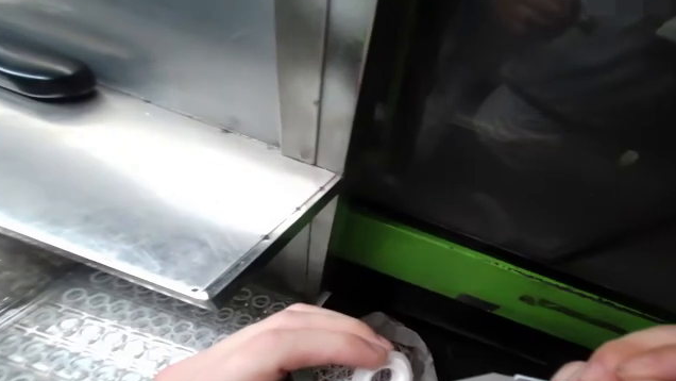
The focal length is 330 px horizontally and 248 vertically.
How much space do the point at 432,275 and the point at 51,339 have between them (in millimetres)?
567

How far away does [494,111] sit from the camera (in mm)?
681

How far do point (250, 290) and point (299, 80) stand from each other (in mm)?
465

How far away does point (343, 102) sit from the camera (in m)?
0.23

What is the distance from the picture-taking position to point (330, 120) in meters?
0.24

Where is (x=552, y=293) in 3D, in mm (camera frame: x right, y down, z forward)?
(349, 217, 461)

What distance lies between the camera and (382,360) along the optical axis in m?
0.11

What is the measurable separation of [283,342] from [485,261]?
45.8 centimetres

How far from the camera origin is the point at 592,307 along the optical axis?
0.44m

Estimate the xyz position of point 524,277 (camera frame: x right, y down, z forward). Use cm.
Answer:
(29.6, 17.9, 46.6)

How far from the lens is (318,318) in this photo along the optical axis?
0.13 metres

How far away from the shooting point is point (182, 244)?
0.686ft

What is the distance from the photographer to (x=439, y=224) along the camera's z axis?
1.573 ft

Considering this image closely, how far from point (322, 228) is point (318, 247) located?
0.179ft

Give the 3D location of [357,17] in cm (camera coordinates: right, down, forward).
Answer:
(1.2, -10.7, 18.7)

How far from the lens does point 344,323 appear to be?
0.422 feet
